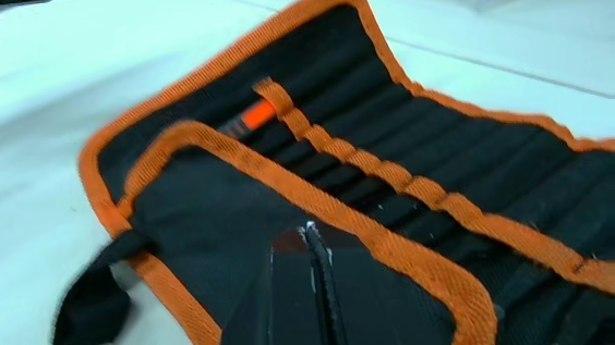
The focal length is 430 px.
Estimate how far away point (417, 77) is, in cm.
22.7
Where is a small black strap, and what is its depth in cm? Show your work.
Location: (95, 309)
Edges: (74, 282), (130, 308)
Size in the image = √((130 − 74)² + (308 − 282)²) = 62 px
Actual size ≈ 2.0 cm
Depth = focal length × actual size ÷ size in the image = 430 × 2.0 ÷ 62 = 13.9 cm
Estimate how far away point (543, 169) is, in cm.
15.8
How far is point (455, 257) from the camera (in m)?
0.133
